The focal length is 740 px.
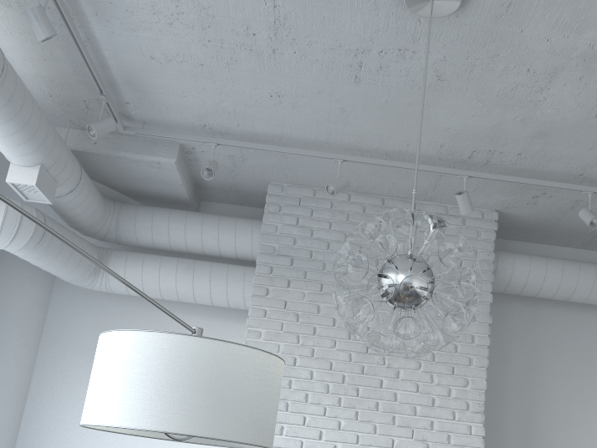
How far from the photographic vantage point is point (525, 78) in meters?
3.64

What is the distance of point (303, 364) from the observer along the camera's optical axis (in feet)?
16.1

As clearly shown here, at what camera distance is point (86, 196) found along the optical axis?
16.1 ft

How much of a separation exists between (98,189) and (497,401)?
10.9 feet

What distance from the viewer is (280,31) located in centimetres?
358

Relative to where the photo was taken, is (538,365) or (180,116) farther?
(538,365)

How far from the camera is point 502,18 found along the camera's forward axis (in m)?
3.23

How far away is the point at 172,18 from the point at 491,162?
2.12 metres

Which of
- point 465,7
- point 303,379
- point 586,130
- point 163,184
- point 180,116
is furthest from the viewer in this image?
point 163,184

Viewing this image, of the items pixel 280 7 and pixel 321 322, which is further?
pixel 321 322

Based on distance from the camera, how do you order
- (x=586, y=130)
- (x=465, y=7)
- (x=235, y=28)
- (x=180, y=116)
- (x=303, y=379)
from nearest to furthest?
(x=465, y=7) → (x=235, y=28) → (x=586, y=130) → (x=180, y=116) → (x=303, y=379)

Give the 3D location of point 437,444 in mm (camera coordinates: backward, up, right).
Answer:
(-4739, -1437, 907)

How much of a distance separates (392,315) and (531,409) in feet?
10.7

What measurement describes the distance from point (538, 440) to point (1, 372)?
12.7ft

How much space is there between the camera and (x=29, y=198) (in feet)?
14.7

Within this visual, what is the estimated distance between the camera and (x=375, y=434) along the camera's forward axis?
4.76 metres

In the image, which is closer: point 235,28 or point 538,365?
point 235,28

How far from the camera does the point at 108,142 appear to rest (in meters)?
4.95

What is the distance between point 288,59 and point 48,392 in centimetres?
316

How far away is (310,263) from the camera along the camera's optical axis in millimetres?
5137

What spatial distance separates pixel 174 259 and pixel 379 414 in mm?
1803

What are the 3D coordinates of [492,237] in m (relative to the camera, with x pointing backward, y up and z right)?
(-5.20, -0.10, 1.37)

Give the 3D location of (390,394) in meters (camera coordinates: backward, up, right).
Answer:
(-4.84, -1.13, 0.61)
